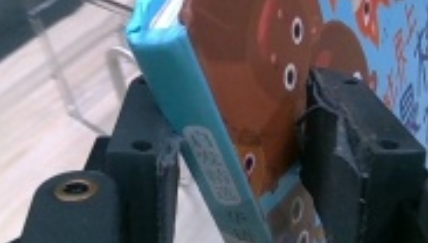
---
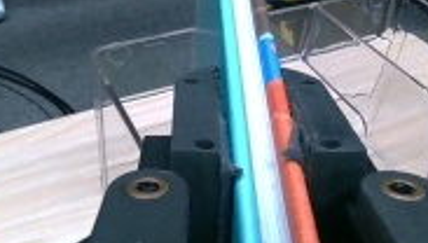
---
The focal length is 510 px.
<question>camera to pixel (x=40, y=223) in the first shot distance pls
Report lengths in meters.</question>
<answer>0.064 metres</answer>
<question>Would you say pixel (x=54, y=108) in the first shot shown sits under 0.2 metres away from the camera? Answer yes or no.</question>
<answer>No</answer>
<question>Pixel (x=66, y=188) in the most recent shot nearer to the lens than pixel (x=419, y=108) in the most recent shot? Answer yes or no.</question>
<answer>No</answer>
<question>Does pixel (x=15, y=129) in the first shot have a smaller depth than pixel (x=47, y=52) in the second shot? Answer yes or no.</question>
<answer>Yes</answer>
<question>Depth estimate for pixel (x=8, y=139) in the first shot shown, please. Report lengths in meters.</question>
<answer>0.407 metres</answer>
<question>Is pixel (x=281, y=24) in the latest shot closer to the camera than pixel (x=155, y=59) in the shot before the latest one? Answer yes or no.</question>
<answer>No</answer>
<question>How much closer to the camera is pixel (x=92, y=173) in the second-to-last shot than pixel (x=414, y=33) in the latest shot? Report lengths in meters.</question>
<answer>0.295 metres</answer>
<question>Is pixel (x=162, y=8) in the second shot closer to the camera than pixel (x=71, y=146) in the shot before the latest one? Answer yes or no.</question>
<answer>No</answer>
